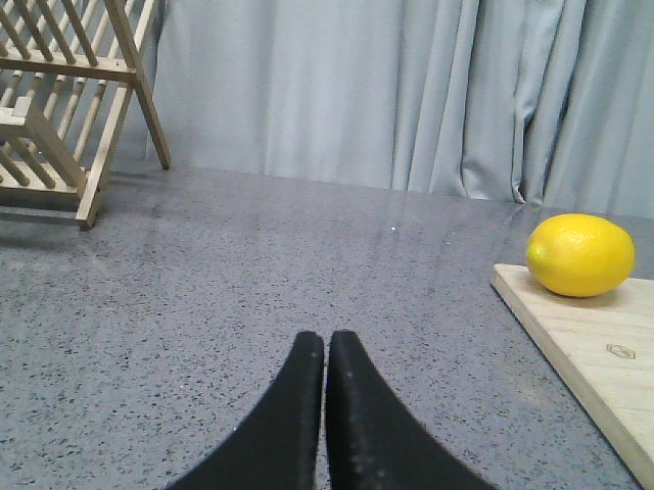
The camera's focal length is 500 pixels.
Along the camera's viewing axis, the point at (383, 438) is 0.073 meters out.
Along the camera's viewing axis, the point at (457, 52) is 0.700 meters out.
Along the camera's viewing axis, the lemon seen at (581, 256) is 0.369 meters out.
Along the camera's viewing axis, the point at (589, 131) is 0.747 meters out.
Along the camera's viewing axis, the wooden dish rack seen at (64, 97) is 0.555 meters out.
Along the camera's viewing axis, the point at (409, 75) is 0.737 meters out.
